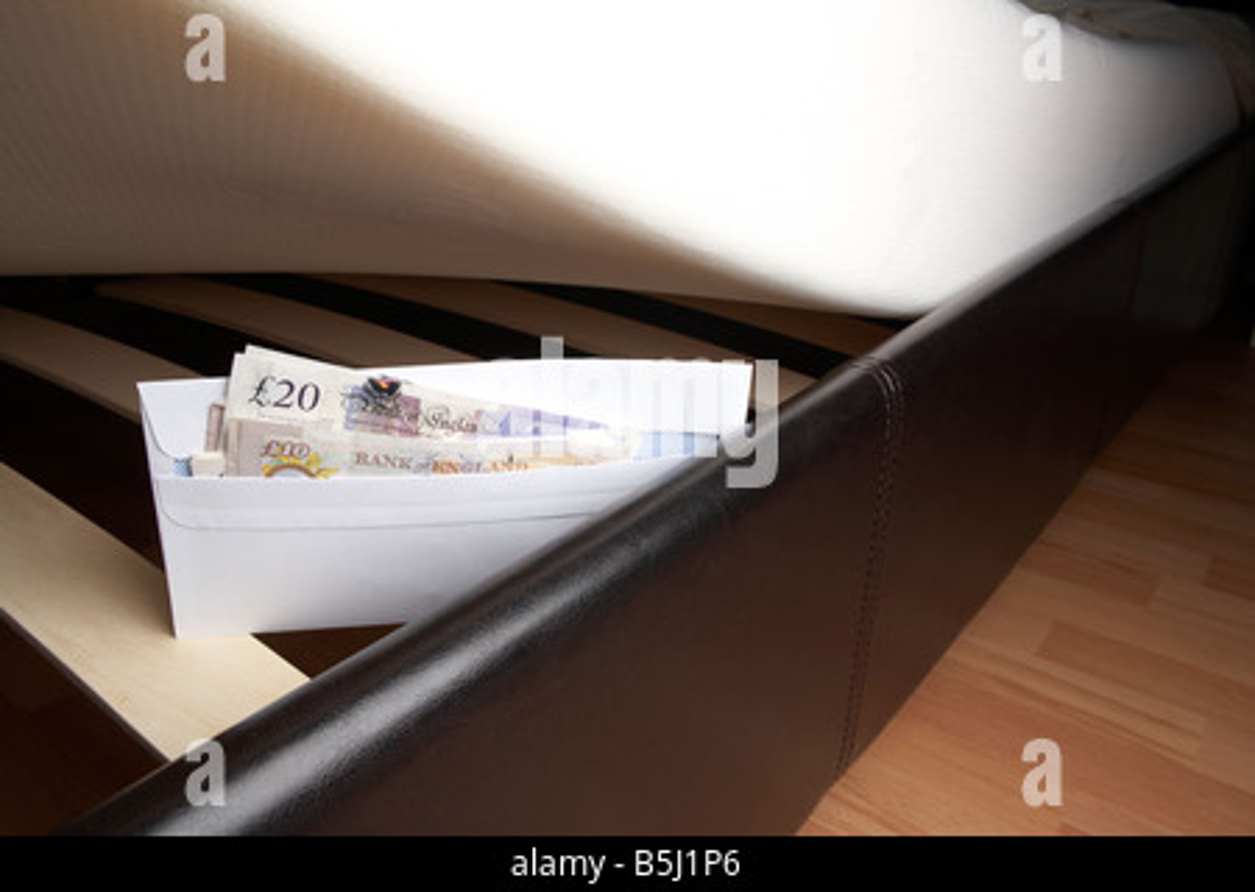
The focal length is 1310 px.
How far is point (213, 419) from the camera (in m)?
0.463
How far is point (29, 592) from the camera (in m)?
0.474
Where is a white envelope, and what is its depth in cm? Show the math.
Pixel: (402, 517)
Opposite edges: (168, 567), (743, 405)
Apparent span = sqrt((743 - 168)**2 + (567 - 405)**2) = 597 px
Actual span ~ 20.4 cm
Distance = focal length * actual span / apparent span = 1310 * 20.4 / 597 = 44.8 cm
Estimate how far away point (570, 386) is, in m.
0.511
